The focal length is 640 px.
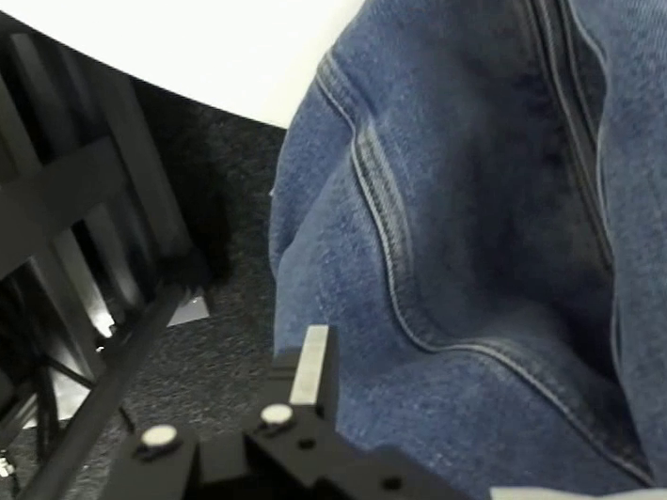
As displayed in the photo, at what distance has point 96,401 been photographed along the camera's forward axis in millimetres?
732

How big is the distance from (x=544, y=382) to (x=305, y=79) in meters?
0.23

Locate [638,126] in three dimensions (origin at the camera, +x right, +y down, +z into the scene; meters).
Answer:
(0.098, -0.040, 0.202)

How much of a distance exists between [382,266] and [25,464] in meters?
0.83

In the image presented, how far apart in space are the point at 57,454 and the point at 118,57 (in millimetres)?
437

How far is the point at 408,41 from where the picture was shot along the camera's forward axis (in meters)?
0.30

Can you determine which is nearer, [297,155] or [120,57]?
[297,155]

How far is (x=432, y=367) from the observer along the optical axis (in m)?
0.23

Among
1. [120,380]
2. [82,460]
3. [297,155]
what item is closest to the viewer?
[297,155]

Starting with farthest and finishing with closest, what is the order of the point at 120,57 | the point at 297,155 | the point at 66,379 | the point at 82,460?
1. the point at 66,379
2. the point at 82,460
3. the point at 120,57
4. the point at 297,155

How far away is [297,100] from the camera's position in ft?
1.25

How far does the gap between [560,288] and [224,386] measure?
1.10 metres

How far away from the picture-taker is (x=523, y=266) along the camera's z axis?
0.937 ft

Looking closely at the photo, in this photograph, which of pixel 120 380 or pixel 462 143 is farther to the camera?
pixel 120 380

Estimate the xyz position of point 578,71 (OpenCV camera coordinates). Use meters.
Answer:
(0.109, -0.079, 0.282)

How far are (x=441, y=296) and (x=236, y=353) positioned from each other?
104.6 cm

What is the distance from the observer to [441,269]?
0.27 metres

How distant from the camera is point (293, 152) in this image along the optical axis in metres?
0.32

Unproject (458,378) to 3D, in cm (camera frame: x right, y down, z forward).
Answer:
(4.4, 4.5, 22.1)

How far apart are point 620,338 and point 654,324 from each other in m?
0.01

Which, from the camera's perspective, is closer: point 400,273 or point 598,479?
point 598,479

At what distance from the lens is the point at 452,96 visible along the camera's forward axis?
0.937 feet

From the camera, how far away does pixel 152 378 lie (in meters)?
1.30
